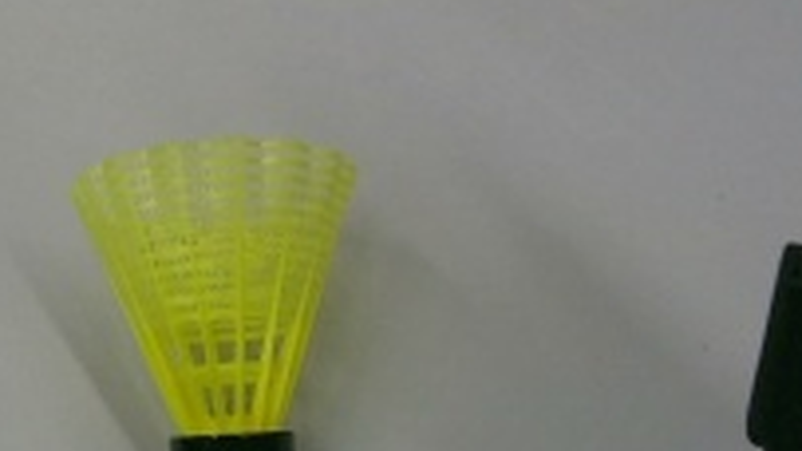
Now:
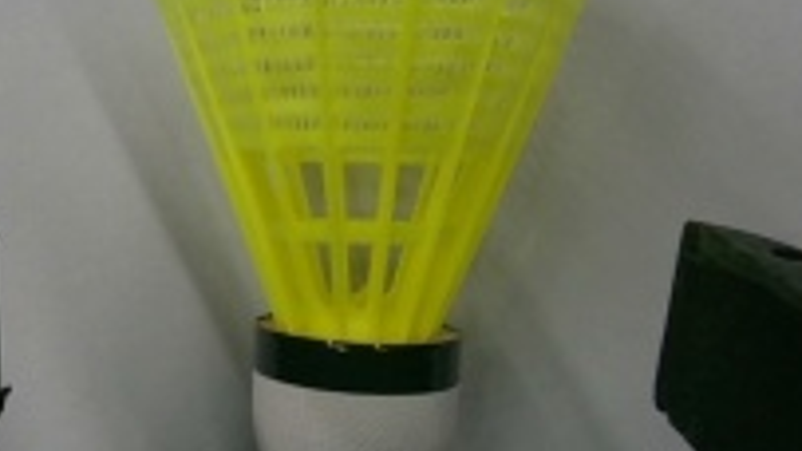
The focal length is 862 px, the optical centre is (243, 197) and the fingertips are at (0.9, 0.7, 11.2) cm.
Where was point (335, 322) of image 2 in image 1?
[217, 426]
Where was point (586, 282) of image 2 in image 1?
[373, 399]
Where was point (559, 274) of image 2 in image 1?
[356, 397]
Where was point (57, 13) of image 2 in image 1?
[18, 263]
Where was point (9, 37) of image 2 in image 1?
out of view
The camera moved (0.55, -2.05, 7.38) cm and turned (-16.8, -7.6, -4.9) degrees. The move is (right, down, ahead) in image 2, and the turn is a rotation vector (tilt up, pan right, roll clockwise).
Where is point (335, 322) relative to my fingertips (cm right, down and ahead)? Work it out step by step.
Match in image 1: (217, 426)
Lens distortion: small
Corrected for the turn = (217, 426) rotated by (16.8, 7.6, 4.9) degrees = (323, 170)
Parallax in y = 170 - 322 = -152 px
Pixels from centre = 170 - 197 = -27 px
Depth = (focal length * move down - pixels from centre * move ahead) / parallax = (862 * (-2.05) - (-27) * 7.38) / (-152) = (-1767.1 - (-199.26)) / (-152) = -1567.84 / (-152) = 10.3 cm
Right of the camera = (x - centre x) * depth / focal length = (335 - 243) * 10.3 / 862 = 1.1 cm
Down from the camera = (y - centre y) * depth / focal length = (322 - 197) * 10.3 / 862 = 1.5 cm
Offset = (right, down, depth) - fingertips = (1.1, 1.5, 10.3) - (0.9, 0.7, 11.2) = (0.2, 0.8, -0.9) cm
Between the fingers? yes
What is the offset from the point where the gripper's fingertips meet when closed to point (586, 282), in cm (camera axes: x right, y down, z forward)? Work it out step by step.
Match in image 1: (373, 399)
Lens distortion: small
Corrected for the turn = (373, 399) rotated by (16.8, 7.6, 4.9) degrees = (481, 160)
Parallax in y = 160 - 282 = -122 px
Pixels from centre = 160 - 197 = -37 px
Depth = (focal length * move down - pixels from centre * move ahead) / parallax = (862 * (-2.05) - (-37) * 7.38) / (-122) = (-1767.1 - (-273.06)) / (-122) = -1494.04 / (-122) = 12.2 cm
Right of the camera = (x - centre x) * depth / focal length = (586 - 243) * 12.2 / 862 = 4.9 cm
Down from the camera = (y - centre y) * depth / focal length = (282 - 197) * 12.2 / 862 = 1.2 cm
Offset = (right, down, depth) - fingertips = (4.9, 1.2, 12.2) - (0.9, 0.7, 11.2) = (4.0, 0.5, 1.0) cm
Between the fingers? maybe
